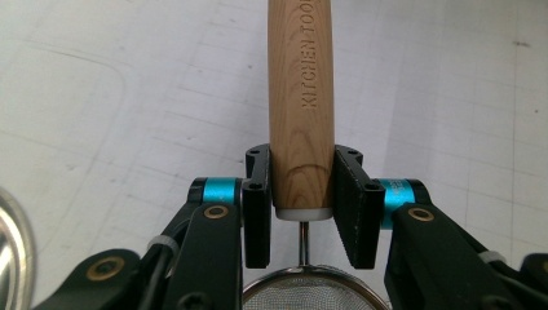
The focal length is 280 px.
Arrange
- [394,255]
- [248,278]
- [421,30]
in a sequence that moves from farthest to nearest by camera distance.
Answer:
[421,30] > [248,278] > [394,255]

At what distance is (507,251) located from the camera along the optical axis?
0.146 m

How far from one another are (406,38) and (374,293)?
179 mm

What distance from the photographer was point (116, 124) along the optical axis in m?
0.183

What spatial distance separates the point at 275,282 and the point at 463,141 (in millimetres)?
151

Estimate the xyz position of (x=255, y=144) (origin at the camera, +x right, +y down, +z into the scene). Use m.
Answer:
(-0.011, -0.006, 0.174)

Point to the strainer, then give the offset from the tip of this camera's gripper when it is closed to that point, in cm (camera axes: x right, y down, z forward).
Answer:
[300, 116], offset (-0.2, -1.8, -2.9)

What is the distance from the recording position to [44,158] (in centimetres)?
17.7

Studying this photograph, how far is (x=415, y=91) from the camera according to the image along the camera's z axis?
182mm

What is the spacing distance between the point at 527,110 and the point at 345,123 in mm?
114

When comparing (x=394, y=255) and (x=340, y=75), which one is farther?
(x=340, y=75)

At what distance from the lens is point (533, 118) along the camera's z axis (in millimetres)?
172

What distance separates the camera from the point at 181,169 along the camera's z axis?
0.170 m

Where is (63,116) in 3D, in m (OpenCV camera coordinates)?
(-0.141, -0.025, 0.187)

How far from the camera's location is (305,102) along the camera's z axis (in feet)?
0.275

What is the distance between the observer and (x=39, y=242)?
15.9cm

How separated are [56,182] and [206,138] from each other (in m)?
0.096

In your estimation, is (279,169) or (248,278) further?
(248,278)
